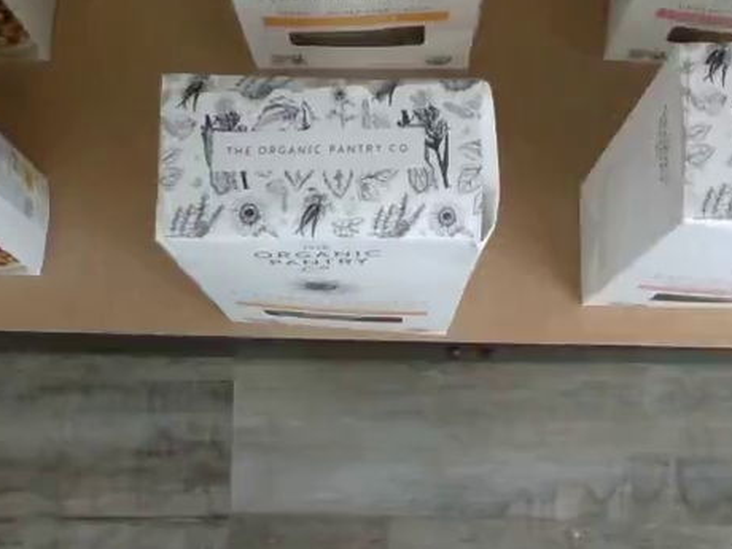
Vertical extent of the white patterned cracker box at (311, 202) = 194 mm
